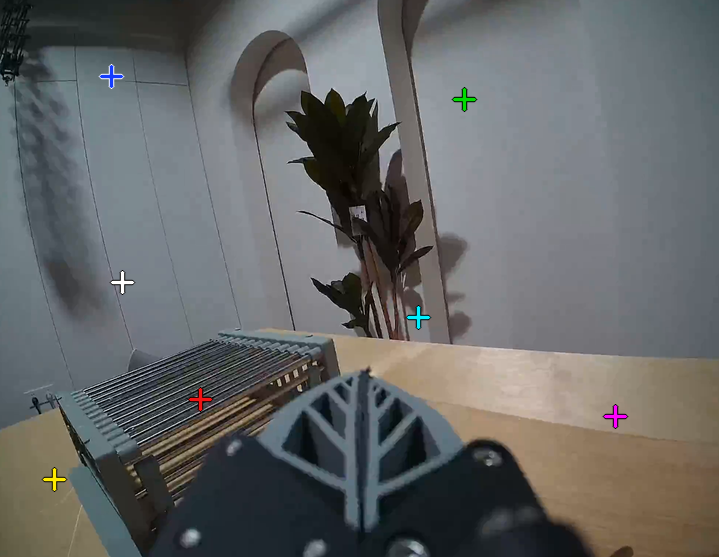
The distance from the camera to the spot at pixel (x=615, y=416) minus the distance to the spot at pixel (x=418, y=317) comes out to -1.40 m.
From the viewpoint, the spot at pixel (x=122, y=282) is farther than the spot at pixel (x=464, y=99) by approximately 0.63 m.
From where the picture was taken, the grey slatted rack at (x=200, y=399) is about 0.29 m away.
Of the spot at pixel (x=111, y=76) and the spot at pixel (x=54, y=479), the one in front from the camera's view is the spot at pixel (x=54, y=479).
